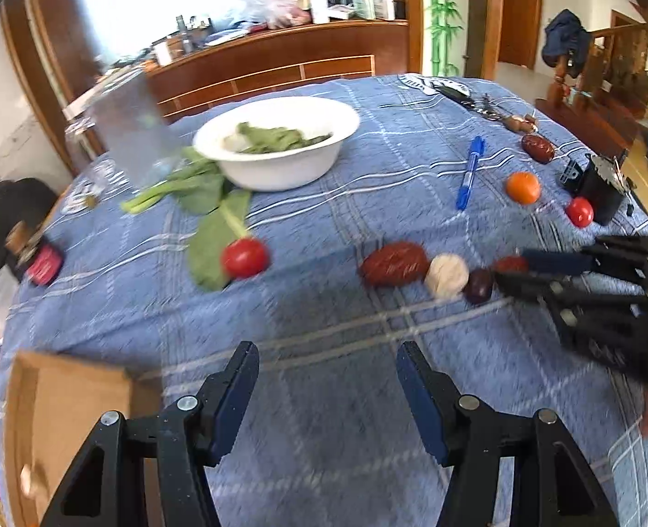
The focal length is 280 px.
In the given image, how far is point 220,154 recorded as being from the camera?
7.90 inches

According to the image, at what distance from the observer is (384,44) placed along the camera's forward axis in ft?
1.987

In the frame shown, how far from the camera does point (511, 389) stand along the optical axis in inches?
5.23

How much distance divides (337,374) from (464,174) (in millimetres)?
216

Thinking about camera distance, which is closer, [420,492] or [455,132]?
[420,492]

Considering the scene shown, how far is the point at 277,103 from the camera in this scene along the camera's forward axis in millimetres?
279

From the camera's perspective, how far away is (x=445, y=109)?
32.5cm

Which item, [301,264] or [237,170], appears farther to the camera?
[237,170]

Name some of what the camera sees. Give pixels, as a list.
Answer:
- cardboard tray (61, 404)

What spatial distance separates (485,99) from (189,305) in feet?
1.603

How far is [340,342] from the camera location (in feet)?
0.549

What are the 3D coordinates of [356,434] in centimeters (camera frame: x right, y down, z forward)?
(1.7, 9.3, 13.4)

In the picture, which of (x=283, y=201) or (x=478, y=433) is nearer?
(x=478, y=433)

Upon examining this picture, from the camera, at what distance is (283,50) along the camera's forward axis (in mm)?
599

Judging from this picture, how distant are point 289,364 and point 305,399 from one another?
2.4cm

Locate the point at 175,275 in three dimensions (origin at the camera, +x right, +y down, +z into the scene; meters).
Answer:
(-0.121, 0.009, 0.209)

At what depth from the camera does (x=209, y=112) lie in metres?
0.400

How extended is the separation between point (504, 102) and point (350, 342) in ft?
1.505
